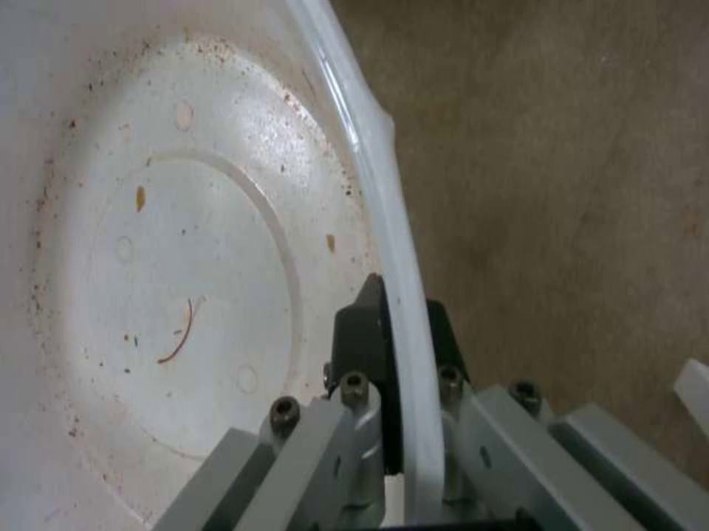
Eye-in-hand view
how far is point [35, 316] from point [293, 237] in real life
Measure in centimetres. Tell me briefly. Roughly 13.3 cm in a straight line.
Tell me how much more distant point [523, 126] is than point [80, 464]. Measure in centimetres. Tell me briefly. Point [523, 126] sits 44.5 cm further back.
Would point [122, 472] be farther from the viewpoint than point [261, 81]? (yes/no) yes
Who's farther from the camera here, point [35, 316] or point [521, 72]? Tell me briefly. It's point [521, 72].
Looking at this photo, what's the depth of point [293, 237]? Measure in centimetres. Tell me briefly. Point [293, 237] sits about 16.5 cm away.
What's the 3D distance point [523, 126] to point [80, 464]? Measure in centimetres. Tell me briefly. Close to 66.7 cm.
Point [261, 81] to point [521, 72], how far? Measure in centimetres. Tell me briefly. That's roughly 58.6 cm.
